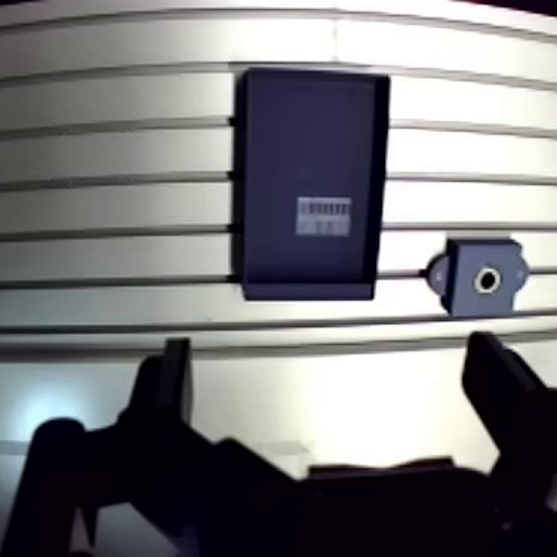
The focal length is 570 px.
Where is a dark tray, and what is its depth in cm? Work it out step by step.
Location: (310, 178)
Edge pixels: (306, 300), (312, 70)
Size in the image = √((312 − 306)² + (300 − 70)²) = 230 px
True size ≈ 20.9 cm
Depth = focal length × true size / size in the image = 570 × 20.9 / 230 = 51.8 cm
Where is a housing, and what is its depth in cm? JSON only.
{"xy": [482, 277], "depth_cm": 54.0}
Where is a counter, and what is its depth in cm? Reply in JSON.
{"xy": [51, 193], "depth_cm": 51.0}
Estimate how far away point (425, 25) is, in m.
0.466
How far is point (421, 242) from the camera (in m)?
0.541
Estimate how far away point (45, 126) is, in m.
0.488
